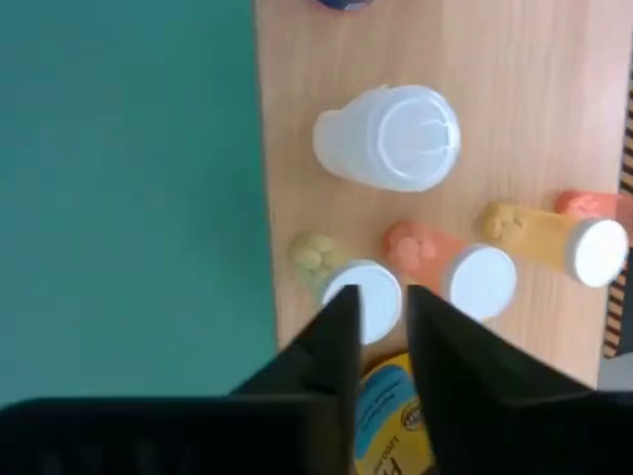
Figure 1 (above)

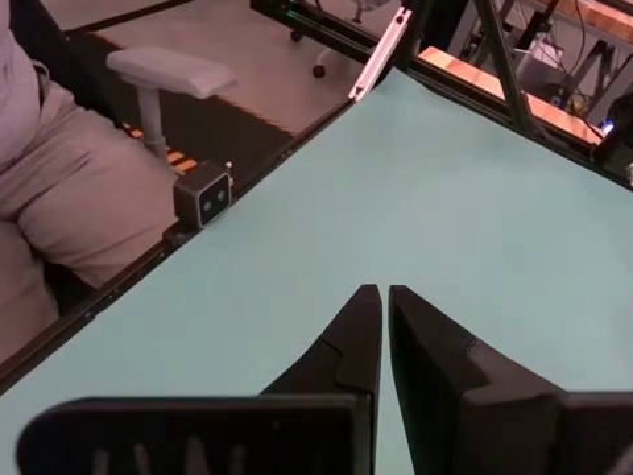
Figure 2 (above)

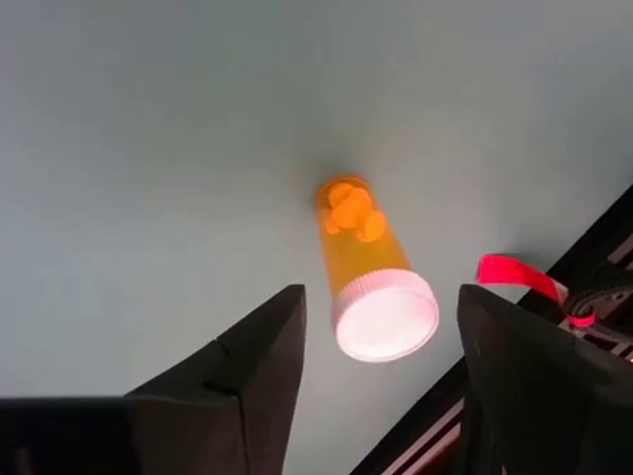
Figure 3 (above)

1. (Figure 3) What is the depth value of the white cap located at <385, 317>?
roughly 3.7 inches
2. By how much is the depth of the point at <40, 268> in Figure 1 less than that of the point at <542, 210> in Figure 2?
13.9 inches
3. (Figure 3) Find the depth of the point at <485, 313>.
roughly 3.4 inches
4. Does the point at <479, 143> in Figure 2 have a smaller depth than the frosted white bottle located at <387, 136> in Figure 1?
no
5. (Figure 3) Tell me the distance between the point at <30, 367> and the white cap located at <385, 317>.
roughly 6.2 inches
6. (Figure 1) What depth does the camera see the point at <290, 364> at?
roughly 2.6 inches
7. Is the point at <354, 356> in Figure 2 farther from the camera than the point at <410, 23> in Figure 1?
no
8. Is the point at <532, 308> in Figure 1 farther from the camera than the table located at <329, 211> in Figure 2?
no
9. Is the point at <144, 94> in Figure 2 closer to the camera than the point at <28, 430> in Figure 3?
no
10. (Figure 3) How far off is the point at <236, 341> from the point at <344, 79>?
roughly 3.3 inches
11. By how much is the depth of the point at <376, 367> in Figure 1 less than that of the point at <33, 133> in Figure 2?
16.4 inches
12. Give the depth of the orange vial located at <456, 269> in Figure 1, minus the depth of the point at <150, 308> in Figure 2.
-8.4 inches
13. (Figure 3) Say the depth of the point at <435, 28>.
roughly 4.7 inches
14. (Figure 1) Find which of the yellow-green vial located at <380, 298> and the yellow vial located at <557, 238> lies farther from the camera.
the yellow vial
